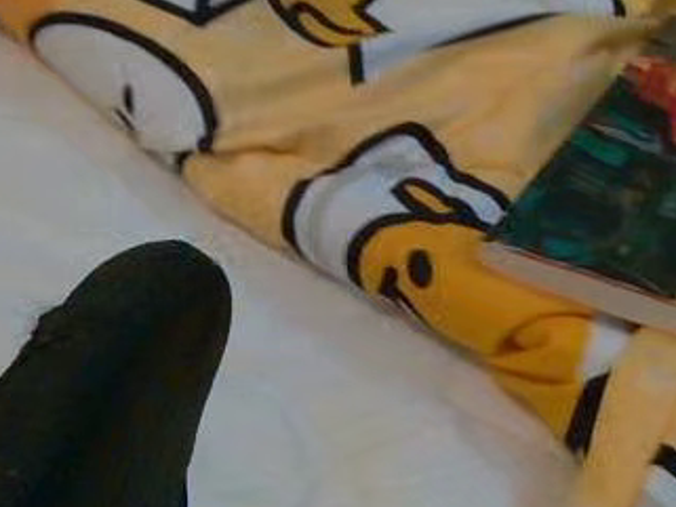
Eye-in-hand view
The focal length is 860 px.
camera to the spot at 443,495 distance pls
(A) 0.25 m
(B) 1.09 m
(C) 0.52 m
A

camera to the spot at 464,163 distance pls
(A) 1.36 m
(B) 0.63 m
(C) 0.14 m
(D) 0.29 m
D

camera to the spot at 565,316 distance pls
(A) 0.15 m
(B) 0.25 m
B

